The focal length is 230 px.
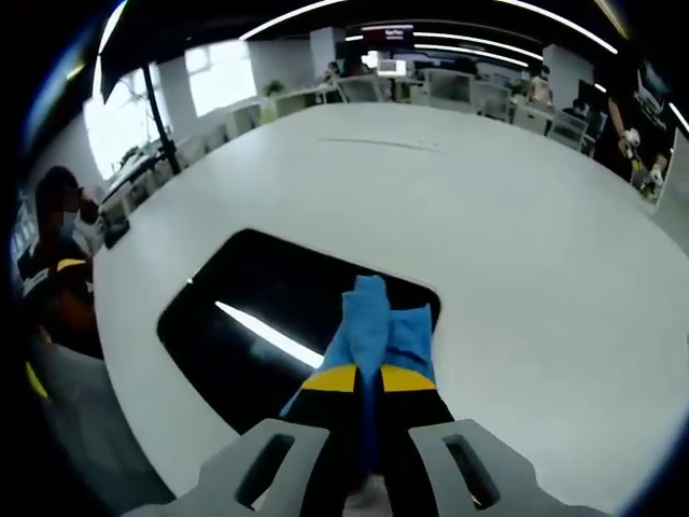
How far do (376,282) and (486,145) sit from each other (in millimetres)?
488

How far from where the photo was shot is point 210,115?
3049 millimetres

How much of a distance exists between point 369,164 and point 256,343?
0.307 m

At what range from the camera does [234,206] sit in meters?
0.298

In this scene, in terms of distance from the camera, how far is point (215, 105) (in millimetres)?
3022

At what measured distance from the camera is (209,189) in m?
0.368

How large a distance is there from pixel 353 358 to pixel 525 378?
125 mm

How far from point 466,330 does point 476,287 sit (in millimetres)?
42

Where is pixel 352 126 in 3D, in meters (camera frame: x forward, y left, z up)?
(0.534, 0.010, 0.369)

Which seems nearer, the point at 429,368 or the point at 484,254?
the point at 429,368

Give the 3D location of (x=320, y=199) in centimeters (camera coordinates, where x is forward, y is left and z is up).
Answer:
(27.7, 4.5, 8.1)

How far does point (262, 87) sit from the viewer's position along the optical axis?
359.0cm

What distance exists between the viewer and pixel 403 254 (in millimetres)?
201

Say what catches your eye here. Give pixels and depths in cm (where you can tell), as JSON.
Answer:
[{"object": "mirror", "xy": [248, 322]}, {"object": "cleaning cloth", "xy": [378, 329], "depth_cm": 11.4}]

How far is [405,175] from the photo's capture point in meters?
0.307

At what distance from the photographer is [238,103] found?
3386 millimetres

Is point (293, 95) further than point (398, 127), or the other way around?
point (293, 95)

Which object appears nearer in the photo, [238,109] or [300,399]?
[300,399]
